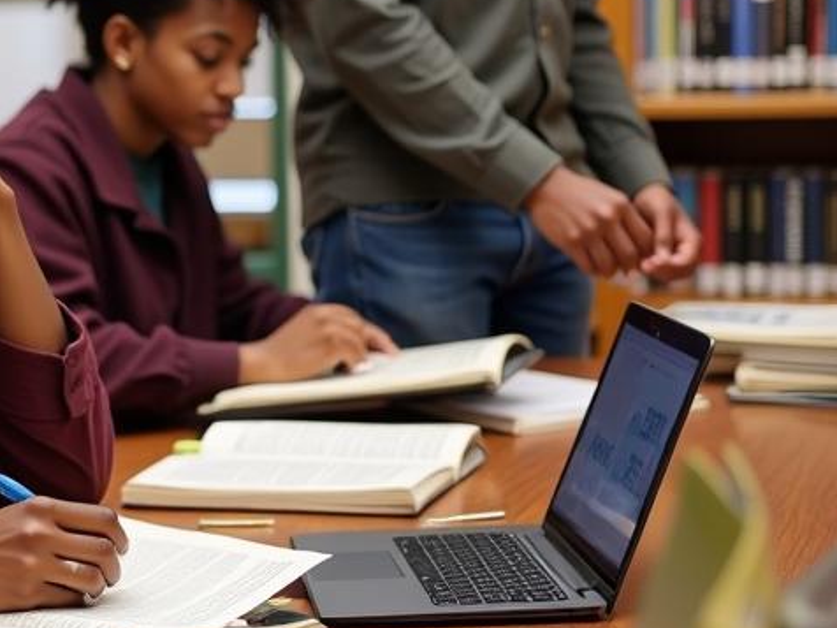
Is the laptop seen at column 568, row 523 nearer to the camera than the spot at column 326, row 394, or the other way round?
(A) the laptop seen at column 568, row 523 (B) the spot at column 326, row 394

A

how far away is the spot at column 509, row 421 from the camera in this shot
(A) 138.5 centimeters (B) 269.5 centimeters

B

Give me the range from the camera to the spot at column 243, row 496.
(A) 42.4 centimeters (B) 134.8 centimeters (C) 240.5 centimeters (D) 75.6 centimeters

C

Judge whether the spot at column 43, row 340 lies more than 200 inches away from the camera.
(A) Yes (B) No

B

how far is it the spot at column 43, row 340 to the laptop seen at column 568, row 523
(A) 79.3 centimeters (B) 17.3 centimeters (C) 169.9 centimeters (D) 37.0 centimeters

D

